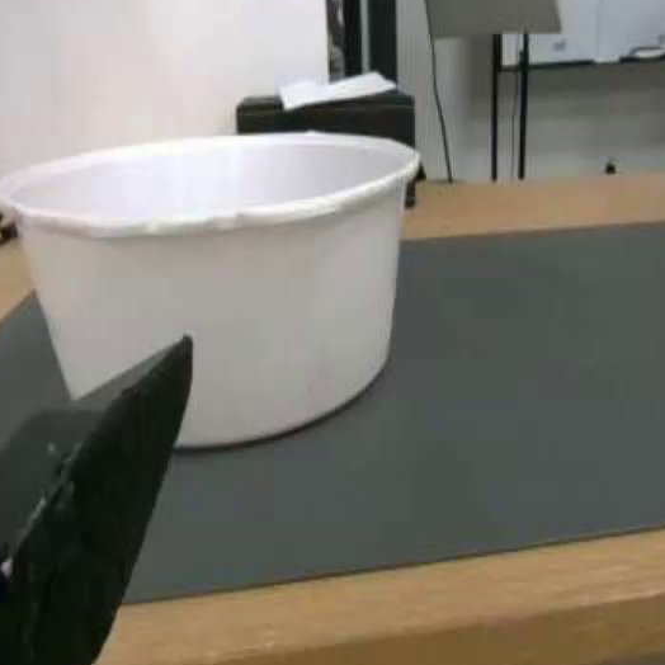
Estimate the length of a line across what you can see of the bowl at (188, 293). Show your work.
Physical size: about 18.1 cm
Edges: (43, 312), (398, 268)
Apparent size = sqrt((398 - 43)^2 + (312 - 268)^2) = 358 px
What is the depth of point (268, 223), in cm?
26.3
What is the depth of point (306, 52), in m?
0.78
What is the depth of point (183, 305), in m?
0.27
